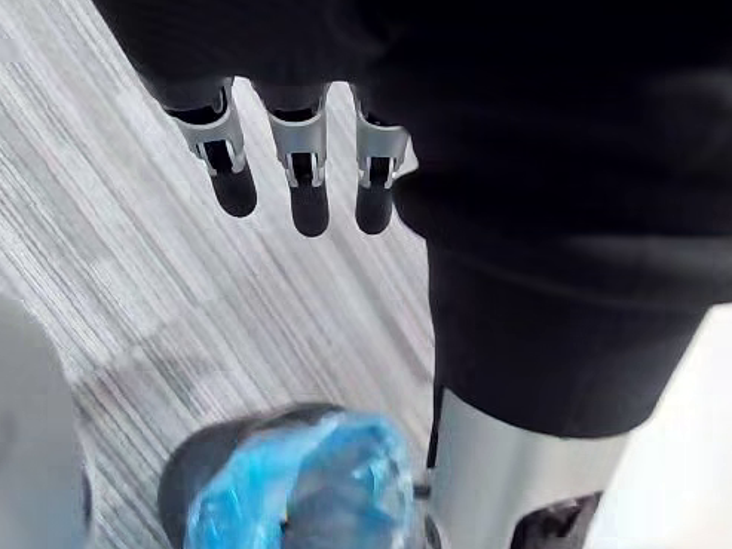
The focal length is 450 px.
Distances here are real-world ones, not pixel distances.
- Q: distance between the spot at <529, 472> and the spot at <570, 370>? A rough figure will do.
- About 2 cm
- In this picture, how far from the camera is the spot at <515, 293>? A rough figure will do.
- About 6 cm
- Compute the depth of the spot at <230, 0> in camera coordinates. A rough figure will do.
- About 7 cm
